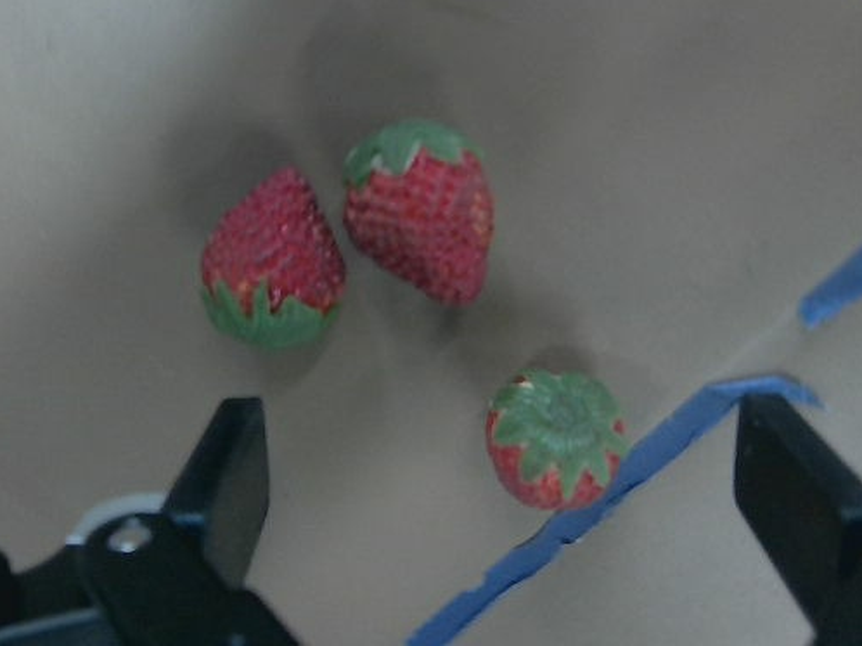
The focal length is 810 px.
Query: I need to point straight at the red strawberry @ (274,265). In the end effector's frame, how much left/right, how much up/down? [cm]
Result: left 4.6, then up 2.8
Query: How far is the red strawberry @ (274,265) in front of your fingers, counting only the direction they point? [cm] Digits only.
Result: 1.5
